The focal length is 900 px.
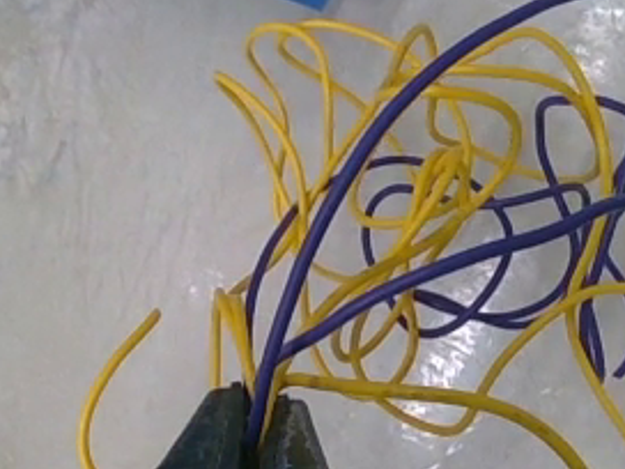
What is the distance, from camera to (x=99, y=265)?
1.023 feet

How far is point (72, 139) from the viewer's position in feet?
1.026

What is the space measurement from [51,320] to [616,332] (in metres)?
0.195

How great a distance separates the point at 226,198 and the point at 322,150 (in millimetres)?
37

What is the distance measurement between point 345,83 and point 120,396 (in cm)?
13.5

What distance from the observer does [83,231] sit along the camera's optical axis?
0.314 metres

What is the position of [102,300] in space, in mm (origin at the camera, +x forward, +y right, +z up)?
(312, -74, -23)

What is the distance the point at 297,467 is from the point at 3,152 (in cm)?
25.3

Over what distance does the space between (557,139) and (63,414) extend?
0.650 feet

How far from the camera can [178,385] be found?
0.990ft

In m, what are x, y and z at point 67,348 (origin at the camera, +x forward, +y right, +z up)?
(0.320, -0.088, -0.041)

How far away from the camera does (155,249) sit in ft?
0.989

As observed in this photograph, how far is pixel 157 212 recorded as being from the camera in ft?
0.984

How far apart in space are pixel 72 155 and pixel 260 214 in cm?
7.7

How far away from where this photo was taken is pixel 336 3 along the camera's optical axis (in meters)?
0.268

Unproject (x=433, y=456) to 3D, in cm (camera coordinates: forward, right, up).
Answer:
(26.5, 3.6, -6.6)

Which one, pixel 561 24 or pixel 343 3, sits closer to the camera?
pixel 561 24

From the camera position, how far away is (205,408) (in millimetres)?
135

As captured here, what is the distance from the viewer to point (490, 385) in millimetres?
256
